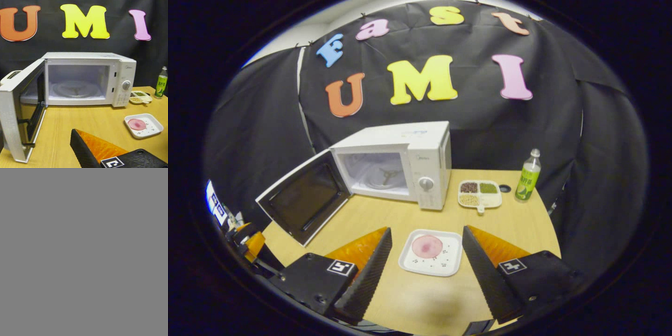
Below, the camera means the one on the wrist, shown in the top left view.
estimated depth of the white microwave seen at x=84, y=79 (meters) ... 0.725
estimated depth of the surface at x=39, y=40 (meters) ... 0.778
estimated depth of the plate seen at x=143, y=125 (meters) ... 0.465
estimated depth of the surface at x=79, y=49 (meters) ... 0.870
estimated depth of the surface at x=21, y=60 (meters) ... 0.773
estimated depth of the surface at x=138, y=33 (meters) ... 0.891
